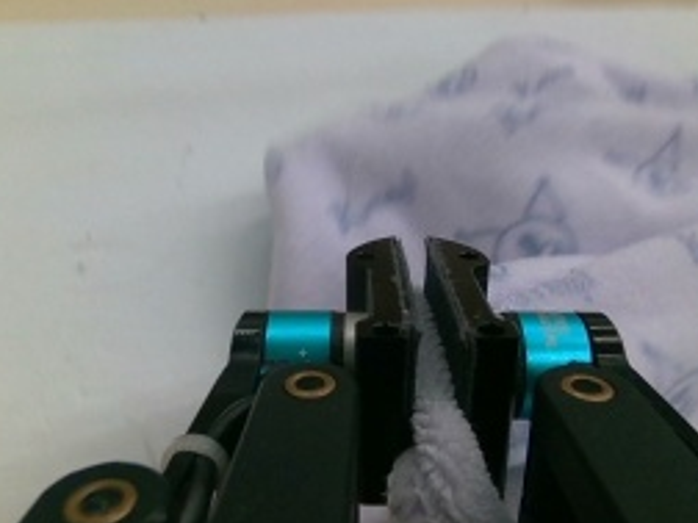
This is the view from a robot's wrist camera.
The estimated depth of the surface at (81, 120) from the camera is 21.0 cm.
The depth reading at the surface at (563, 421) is 6.5 cm.
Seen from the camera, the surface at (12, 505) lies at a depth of 12.5 cm.
